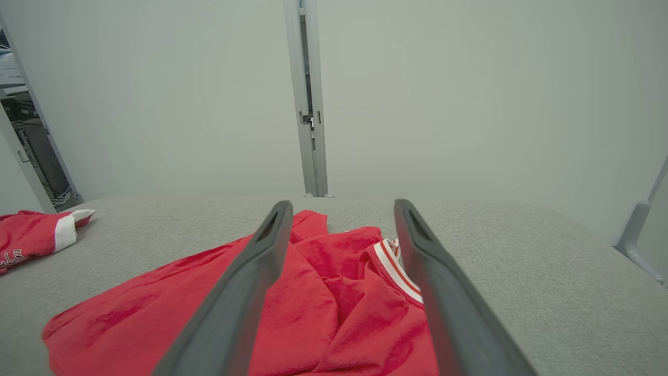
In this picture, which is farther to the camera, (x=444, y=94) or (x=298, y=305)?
(x=444, y=94)

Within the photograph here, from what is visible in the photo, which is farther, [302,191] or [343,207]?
[302,191]

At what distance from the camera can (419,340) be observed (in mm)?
208

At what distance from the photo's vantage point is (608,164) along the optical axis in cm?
67.2

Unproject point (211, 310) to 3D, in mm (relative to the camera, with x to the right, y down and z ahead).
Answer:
(-29, 30, 61)

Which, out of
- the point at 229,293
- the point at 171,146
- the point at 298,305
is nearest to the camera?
the point at 229,293

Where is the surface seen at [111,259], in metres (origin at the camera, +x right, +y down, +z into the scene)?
(-0.312, 0.103, 0.352)

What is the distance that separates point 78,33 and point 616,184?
1.639 m

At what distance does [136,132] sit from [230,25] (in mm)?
490

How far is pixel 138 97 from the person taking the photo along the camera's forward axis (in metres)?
0.796

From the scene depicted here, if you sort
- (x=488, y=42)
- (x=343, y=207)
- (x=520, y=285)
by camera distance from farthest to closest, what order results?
(x=488, y=42) > (x=343, y=207) > (x=520, y=285)

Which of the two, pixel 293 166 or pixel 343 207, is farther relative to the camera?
pixel 293 166

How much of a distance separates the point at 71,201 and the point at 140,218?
34.96 inches

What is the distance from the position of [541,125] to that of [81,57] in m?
1.367

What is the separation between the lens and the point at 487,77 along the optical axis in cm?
63.6

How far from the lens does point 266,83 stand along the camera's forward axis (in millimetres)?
721

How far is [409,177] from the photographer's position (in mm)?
771

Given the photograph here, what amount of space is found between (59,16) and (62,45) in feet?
0.269

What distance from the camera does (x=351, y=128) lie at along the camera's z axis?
73.7 centimetres

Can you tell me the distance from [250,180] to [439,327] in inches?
33.55

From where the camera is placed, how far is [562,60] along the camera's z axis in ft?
1.956

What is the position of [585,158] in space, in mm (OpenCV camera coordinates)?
(684, -78, 675)

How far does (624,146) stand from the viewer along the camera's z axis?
2.123ft
